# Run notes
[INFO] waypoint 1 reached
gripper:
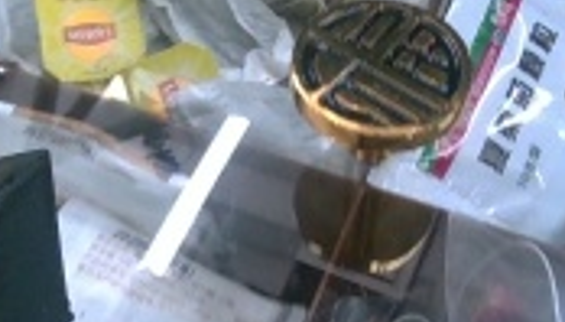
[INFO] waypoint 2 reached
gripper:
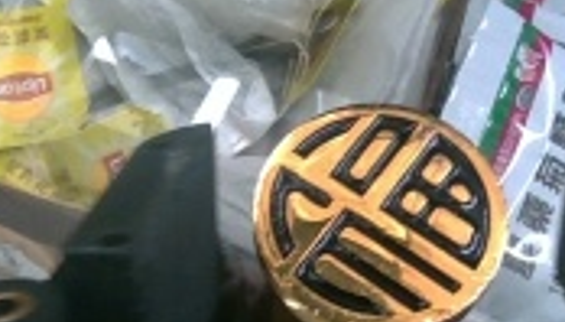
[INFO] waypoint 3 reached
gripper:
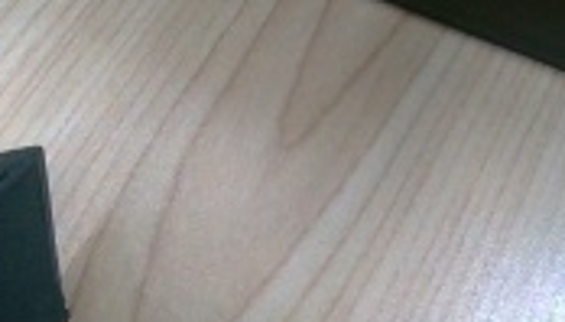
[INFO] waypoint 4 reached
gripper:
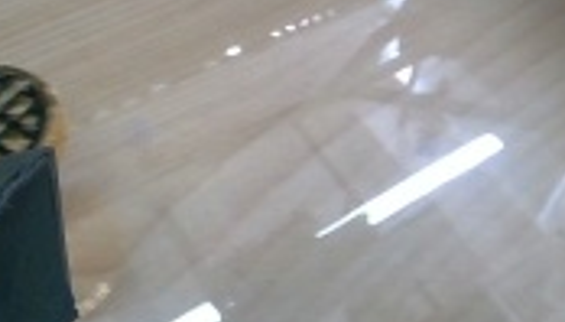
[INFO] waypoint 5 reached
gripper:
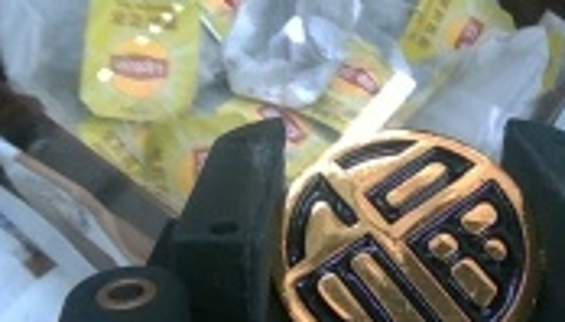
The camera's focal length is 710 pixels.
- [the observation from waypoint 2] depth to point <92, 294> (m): 0.07
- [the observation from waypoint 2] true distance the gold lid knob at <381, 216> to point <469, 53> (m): 0.07
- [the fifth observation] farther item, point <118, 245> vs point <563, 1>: point <563, 1>
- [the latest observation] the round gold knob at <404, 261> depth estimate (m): 0.09
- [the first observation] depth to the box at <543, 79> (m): 0.17
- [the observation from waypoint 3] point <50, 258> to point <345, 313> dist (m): 0.04
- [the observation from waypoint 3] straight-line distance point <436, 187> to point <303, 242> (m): 0.02
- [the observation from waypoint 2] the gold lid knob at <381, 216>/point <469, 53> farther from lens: point <469, 53>
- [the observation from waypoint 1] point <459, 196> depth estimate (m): 0.16
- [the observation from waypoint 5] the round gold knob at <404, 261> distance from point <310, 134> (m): 0.09
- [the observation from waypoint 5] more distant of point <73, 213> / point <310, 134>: point <310, 134>
